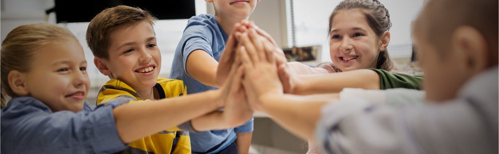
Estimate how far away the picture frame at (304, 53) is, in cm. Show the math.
Edge pixels: (282, 50), (321, 48)
Physical size ≈ 22.0 cm
Size in the image = √((321 − 282)² + (50 − 48)²) = 39 px
Focal length ≈ 350 px
Distance = focal length × physical size ÷ size in the image = 350 × 22.0 ÷ 39 = 197.4 cm
